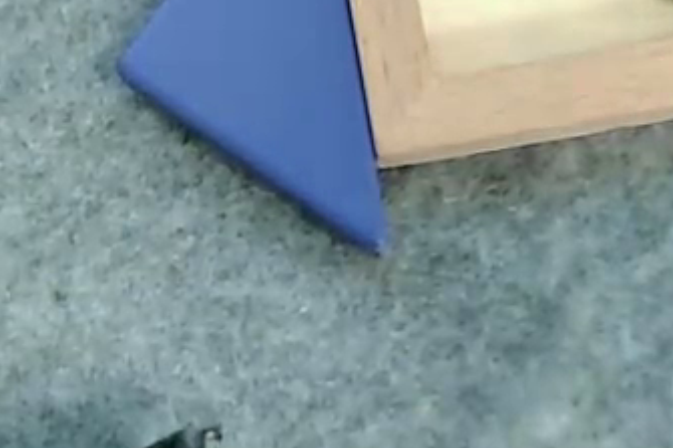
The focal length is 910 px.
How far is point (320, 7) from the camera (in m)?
0.128
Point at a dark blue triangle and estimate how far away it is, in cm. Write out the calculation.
Position in the image: (280, 57)
Endpoints: (125, 79), (354, 39)
Span in pixels = sqrt((354 - 125)^2 + (79 - 39)^2) = 232 px
Physical span: about 3.3 cm
Depth = focal length * physical span / span in pixels = 910 * 3.3 / 232 = 12.9 cm
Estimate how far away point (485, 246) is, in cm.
13.2
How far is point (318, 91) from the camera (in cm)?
12.7
